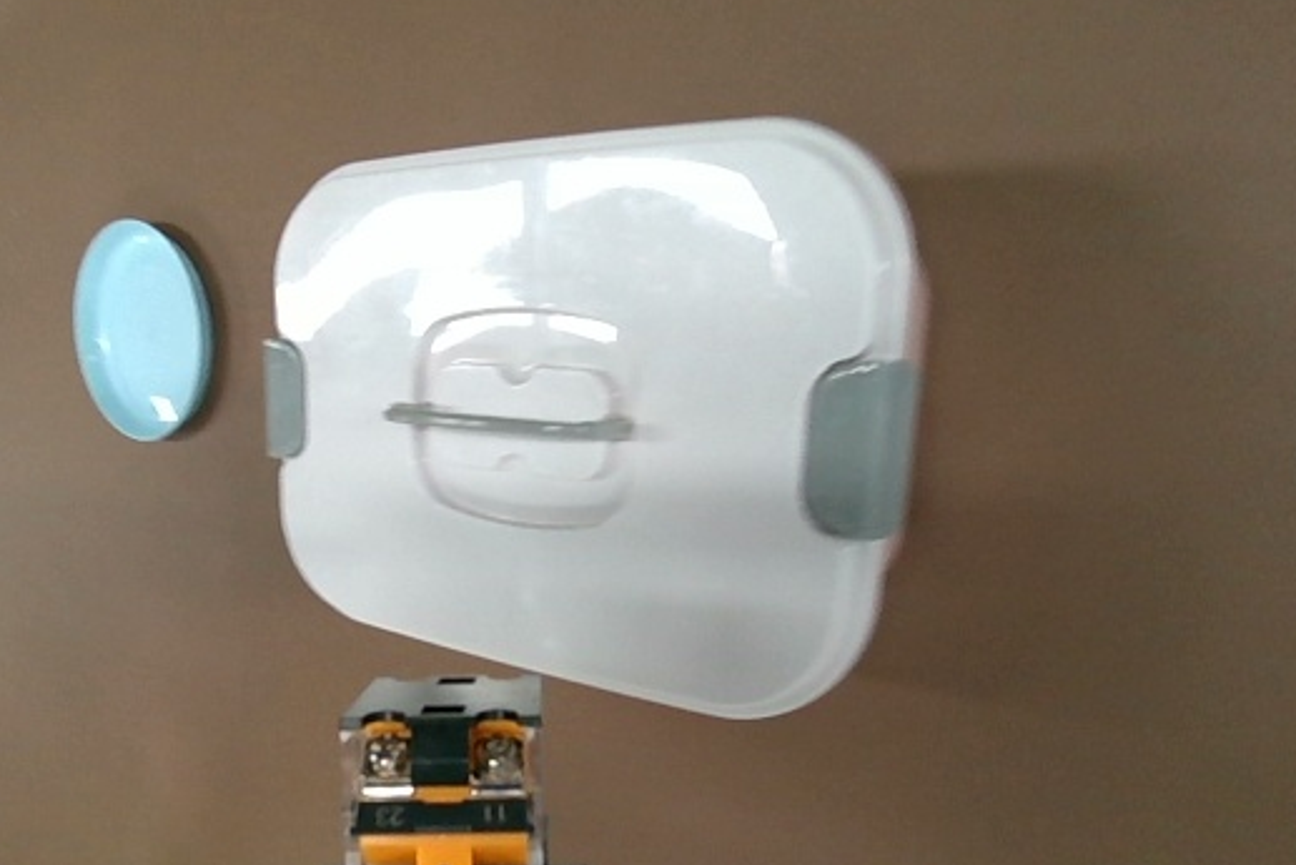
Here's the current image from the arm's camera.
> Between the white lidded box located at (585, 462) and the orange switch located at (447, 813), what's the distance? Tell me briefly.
About 31.0 centimetres, straight-line.
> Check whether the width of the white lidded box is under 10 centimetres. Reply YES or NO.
NO
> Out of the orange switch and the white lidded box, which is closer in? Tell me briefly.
The orange switch is closer to the camera.
